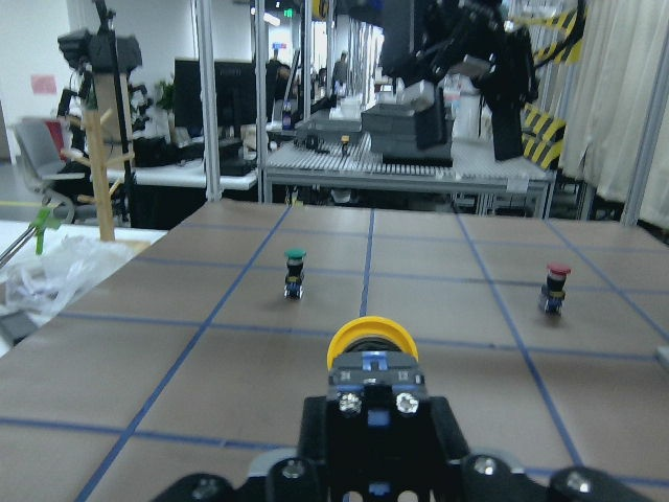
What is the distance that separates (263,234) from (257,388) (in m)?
0.615

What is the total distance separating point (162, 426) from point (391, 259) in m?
0.621

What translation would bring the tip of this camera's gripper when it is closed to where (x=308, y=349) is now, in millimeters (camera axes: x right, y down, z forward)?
(-53, 81, 535)

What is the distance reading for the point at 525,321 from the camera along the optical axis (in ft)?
2.626

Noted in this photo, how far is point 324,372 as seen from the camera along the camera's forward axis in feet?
2.107

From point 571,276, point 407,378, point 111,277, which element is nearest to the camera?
point 407,378

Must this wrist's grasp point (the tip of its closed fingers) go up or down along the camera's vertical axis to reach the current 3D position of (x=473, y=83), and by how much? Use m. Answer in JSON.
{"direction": "up", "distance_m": 0.183}

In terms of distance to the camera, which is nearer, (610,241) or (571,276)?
(571,276)

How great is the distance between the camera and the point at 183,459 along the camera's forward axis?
0.492 metres

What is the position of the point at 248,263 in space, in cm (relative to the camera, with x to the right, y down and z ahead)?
(-18.4, 2.1, 99.9)

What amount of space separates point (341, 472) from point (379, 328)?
77 mm

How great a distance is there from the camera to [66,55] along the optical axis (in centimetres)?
184.2

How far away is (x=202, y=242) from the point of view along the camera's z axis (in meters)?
1.114

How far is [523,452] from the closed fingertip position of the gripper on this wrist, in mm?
432

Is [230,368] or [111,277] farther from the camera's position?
[111,277]

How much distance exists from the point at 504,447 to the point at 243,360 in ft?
1.138

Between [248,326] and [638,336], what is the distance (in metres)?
0.613

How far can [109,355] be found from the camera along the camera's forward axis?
667mm

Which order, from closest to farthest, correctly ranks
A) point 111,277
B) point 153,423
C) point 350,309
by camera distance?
point 153,423, point 350,309, point 111,277

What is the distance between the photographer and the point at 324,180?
6.552 ft

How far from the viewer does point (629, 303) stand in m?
0.875

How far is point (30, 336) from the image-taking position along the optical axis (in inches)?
27.73

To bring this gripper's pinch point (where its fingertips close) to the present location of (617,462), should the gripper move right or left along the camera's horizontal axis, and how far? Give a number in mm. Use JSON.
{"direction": "right", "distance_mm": 282}

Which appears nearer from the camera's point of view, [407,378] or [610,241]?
[407,378]

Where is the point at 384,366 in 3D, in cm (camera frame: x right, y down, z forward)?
(1.5, 3.6, 15.2)

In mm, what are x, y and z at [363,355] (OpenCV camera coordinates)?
(9, 34, 160)
